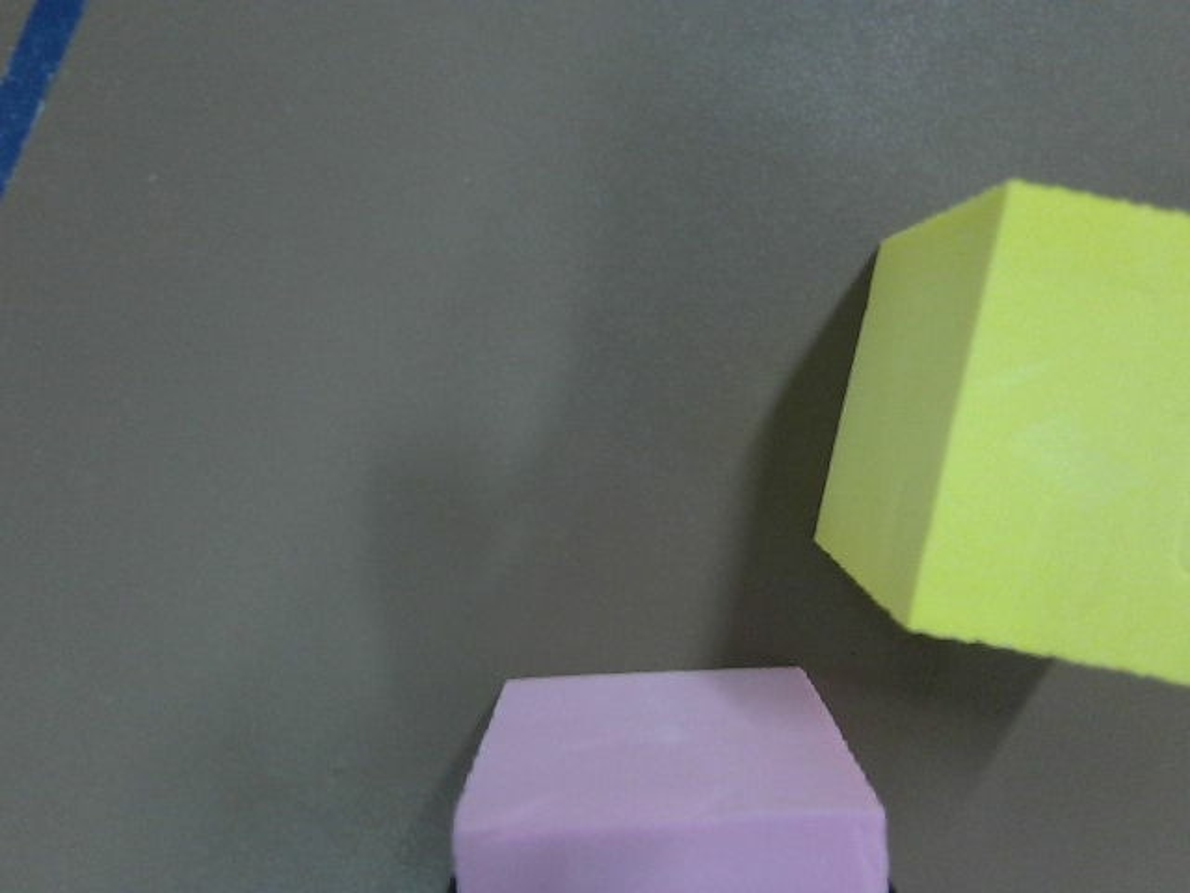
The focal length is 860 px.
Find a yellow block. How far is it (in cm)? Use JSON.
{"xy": [1006, 503], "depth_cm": 11.6}
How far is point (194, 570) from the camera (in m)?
0.184
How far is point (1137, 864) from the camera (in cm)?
18.3
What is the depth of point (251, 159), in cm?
17.6
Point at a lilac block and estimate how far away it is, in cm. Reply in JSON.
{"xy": [634, 782], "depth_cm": 13.5}
